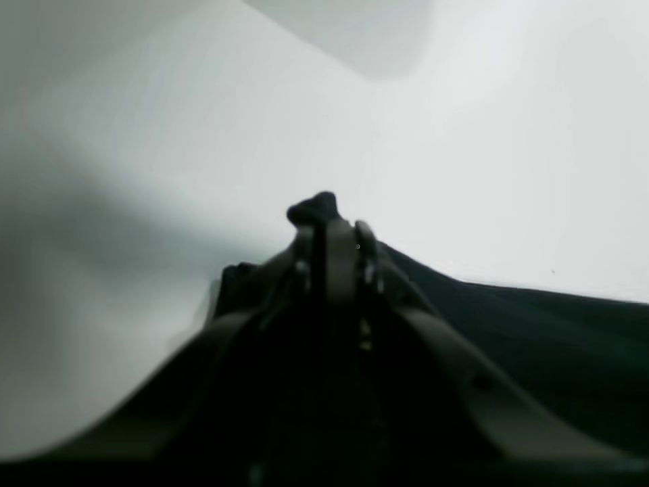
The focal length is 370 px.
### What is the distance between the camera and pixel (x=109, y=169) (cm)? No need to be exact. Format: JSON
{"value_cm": 28}

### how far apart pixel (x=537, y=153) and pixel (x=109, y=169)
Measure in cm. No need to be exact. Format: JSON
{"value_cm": 35}

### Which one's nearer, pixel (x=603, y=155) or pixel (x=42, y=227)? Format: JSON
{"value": "pixel (x=42, y=227)"}

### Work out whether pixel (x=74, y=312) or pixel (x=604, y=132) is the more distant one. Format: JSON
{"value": "pixel (x=604, y=132)"}

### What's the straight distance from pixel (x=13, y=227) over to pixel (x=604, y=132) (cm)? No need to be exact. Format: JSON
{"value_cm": 50}

